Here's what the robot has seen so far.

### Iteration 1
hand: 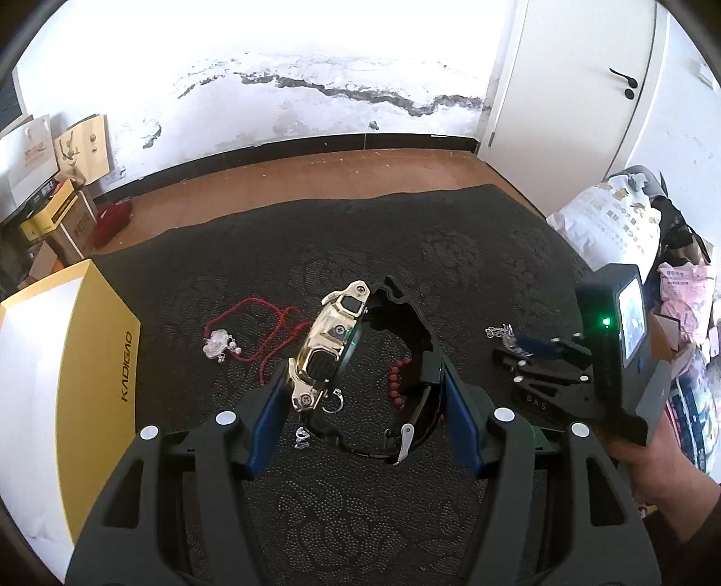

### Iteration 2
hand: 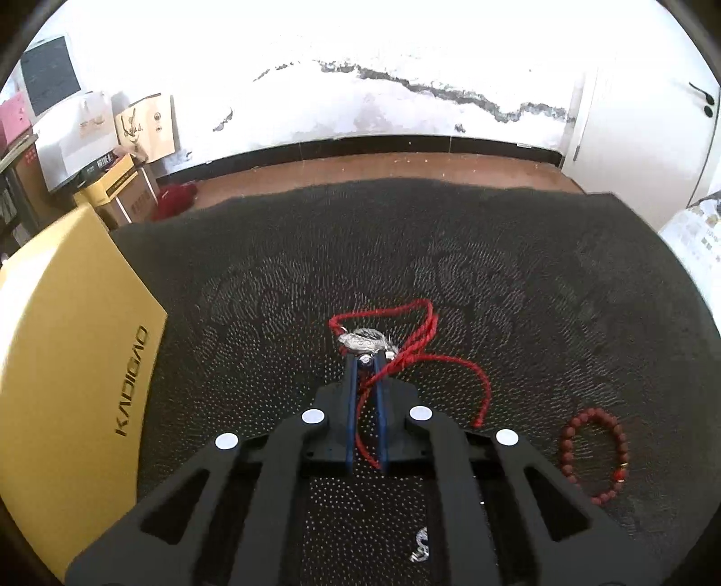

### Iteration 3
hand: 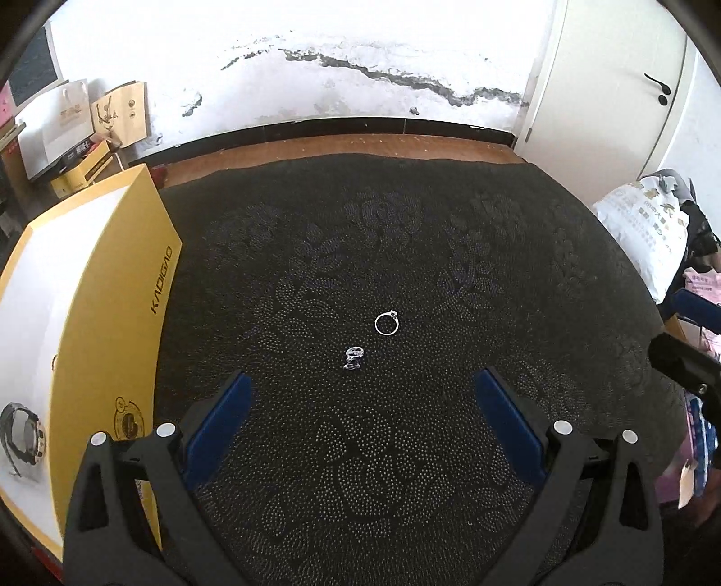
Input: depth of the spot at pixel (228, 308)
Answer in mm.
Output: 220
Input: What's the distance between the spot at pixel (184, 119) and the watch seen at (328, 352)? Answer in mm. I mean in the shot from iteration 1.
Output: 1509
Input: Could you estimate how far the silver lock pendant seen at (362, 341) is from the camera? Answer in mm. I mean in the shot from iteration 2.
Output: 143
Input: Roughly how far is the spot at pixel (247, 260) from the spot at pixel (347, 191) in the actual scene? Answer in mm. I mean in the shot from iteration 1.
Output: 985
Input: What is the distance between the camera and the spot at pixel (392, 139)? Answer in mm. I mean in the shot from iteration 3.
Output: 1375
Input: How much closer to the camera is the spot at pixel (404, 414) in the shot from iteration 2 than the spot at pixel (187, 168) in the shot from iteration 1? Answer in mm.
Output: 1085
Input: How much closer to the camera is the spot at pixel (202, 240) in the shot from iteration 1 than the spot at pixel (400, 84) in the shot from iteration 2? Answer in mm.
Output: 708
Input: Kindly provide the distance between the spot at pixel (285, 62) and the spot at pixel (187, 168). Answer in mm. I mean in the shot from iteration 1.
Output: 752
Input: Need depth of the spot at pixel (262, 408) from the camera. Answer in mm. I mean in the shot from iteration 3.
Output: 176
